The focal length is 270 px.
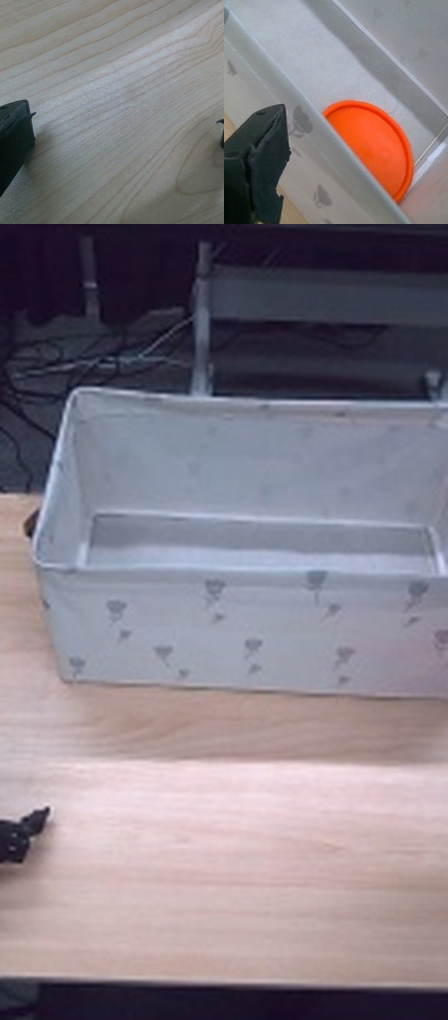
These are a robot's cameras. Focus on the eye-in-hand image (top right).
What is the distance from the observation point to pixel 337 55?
16.92 inches

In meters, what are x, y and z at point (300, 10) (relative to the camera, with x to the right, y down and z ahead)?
(-0.060, -0.175, 0.456)

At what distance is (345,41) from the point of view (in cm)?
44.7

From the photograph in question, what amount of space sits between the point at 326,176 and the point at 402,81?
0.292 metres

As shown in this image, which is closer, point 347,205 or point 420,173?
point 347,205

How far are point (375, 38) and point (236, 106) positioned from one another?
0.918 ft

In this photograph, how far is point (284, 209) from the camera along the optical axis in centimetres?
31.6

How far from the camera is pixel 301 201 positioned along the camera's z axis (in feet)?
0.912

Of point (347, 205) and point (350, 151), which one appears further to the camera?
point (347, 205)

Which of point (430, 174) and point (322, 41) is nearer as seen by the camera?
point (430, 174)

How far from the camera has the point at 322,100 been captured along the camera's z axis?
1.276 feet

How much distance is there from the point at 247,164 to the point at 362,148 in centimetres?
29.6

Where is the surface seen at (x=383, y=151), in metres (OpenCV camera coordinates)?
(0.066, 0.053, 0.362)

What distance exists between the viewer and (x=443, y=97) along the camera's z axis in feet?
1.372

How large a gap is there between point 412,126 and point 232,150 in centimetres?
36.1

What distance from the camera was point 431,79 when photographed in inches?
16.56

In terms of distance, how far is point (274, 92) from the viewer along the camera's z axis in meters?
0.179

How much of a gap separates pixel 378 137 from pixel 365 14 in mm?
221

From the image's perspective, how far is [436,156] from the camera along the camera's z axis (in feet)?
1.270

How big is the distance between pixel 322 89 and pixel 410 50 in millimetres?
159

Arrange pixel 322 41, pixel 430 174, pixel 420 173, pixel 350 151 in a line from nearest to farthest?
pixel 350 151 < pixel 430 174 < pixel 420 173 < pixel 322 41

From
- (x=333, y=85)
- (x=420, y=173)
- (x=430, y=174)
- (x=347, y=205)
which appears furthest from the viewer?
(x=333, y=85)

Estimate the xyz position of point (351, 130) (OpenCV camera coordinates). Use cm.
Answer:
(2.3, 2.5, 36.6)
